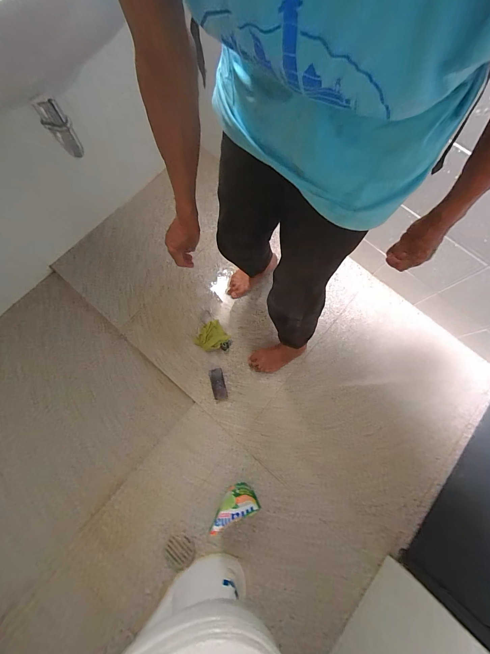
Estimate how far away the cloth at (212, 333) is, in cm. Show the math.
Edges: (194, 341), (231, 341)
Actual size ≈ 13.7 cm
Size in pixels = 231 - 194 = 37 px
Focal length ≈ 270 px
Depth = focal length × actual size / size in pixels = 270 × 13.7 / 37 = 100.0 cm
